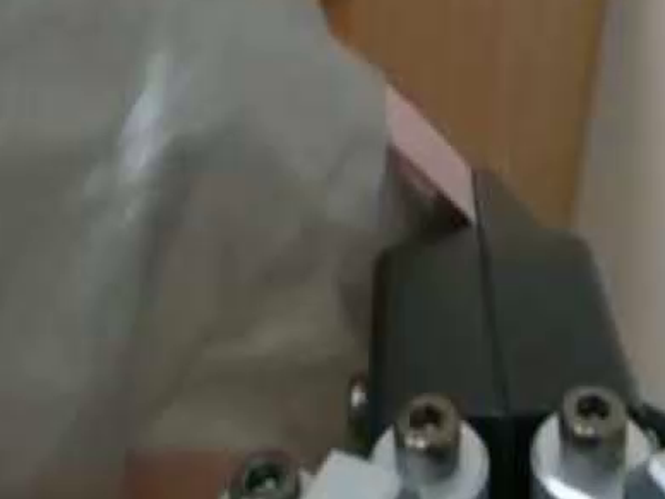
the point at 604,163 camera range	590 millimetres
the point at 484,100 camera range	385 millimetres
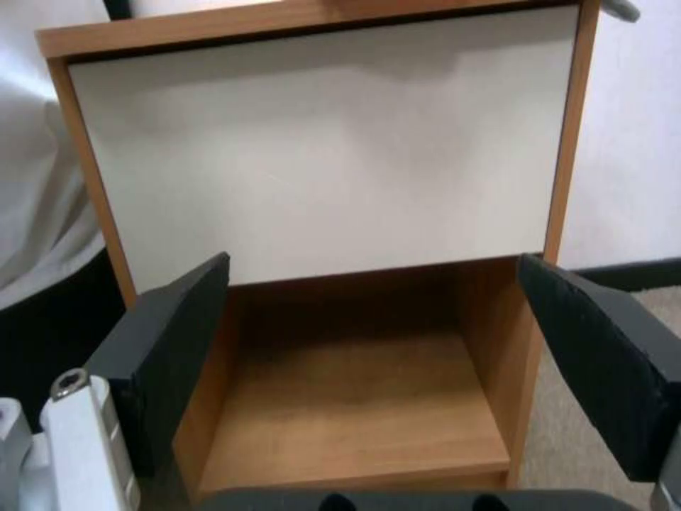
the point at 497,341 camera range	425 millimetres
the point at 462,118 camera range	257 millimetres
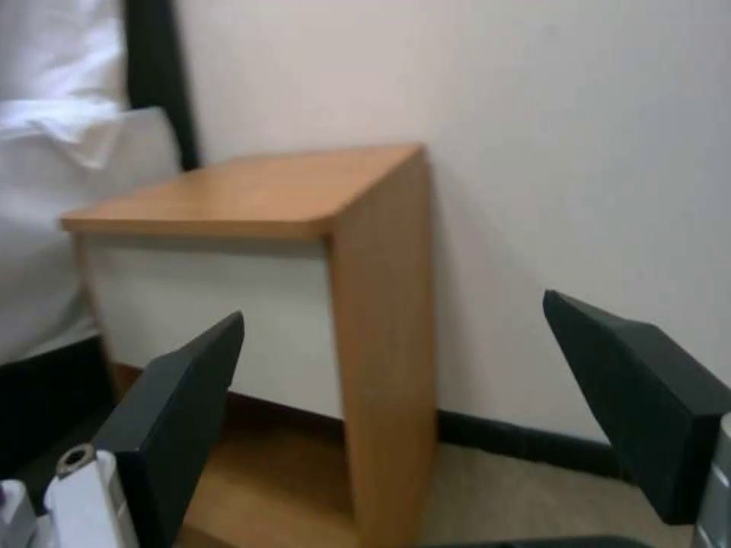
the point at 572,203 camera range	538 millimetres
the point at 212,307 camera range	410 millimetres
